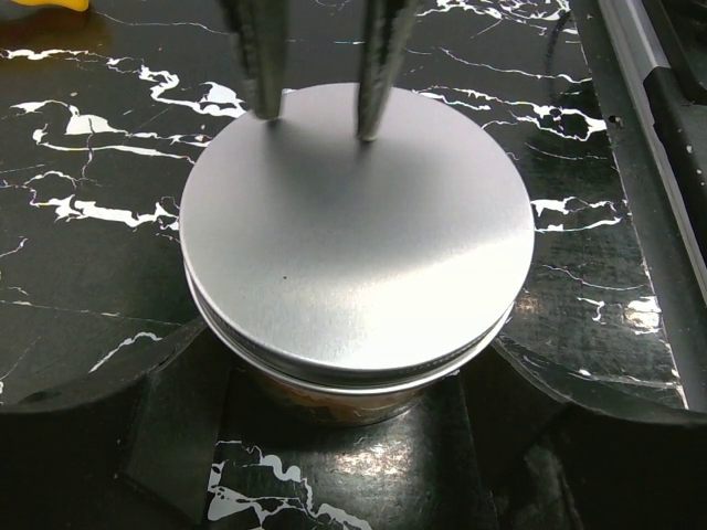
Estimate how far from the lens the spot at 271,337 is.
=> Roughly 0.083 m from the viewpoint.
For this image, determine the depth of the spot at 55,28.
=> Looks like 0.227 m.
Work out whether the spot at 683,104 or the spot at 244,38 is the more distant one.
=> The spot at 683,104 is farther.
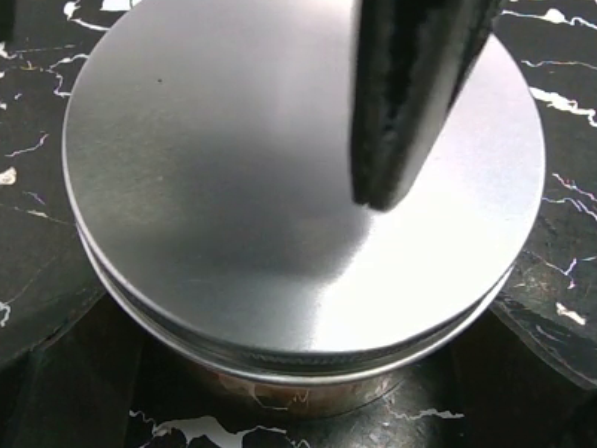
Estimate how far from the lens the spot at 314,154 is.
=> Roughly 0.096 m from the viewpoint.
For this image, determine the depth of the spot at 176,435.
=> Looks like 0.141 m.
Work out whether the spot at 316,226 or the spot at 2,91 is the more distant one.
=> The spot at 2,91 is farther.
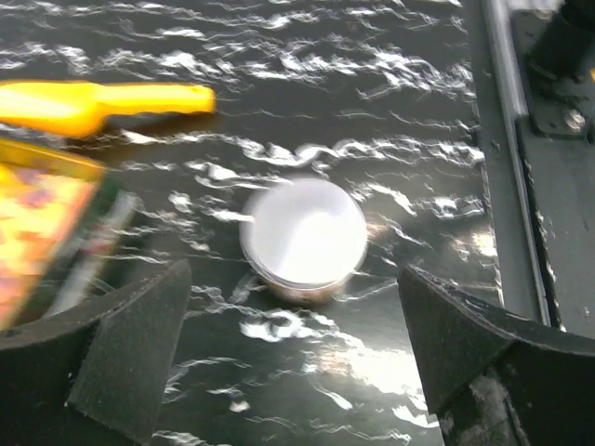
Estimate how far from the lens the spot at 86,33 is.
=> Roughly 0.480 m from the viewpoint.
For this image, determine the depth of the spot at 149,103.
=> Looks like 0.371 m.
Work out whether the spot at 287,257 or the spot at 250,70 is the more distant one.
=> The spot at 250,70 is farther.
